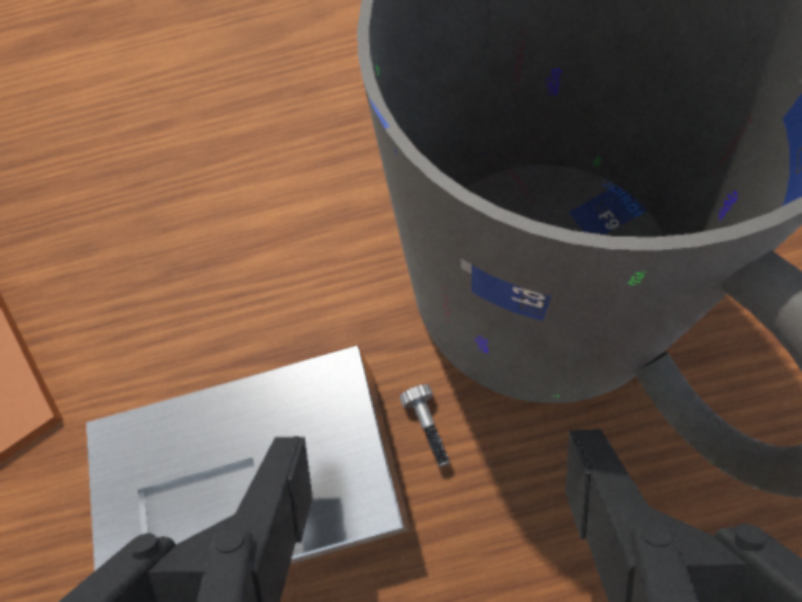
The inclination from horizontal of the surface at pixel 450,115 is 89°.
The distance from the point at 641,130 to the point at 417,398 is 101 millimetres.
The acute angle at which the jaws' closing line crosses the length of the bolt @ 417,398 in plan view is 69°.
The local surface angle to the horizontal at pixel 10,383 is 0°.
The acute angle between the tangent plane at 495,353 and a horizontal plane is 89°.
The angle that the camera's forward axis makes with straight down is 23°.
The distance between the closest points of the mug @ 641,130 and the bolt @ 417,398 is 10 millimetres.
